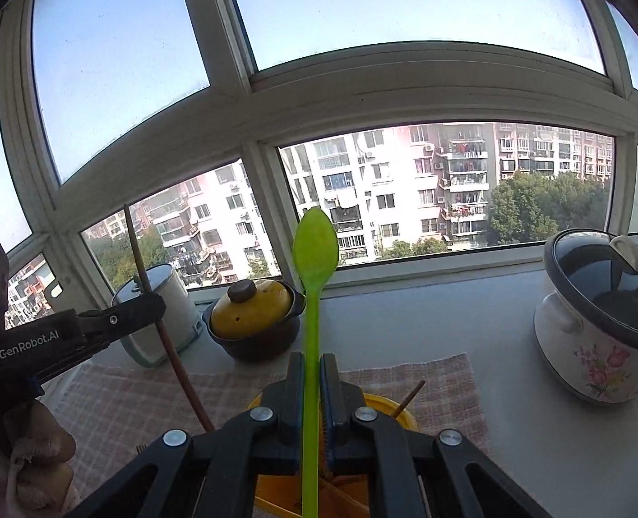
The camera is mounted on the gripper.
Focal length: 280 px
proximity winner point <98, 427> vs point <368, 444> = point <368, 444>
closer to viewer point <527, 152> vs point <117, 224> = point <527, 152>
camera depth of point <199, 180> (cm) = 54.1
more remote of point <123, 224> and point <463, 456> = point <123, 224>
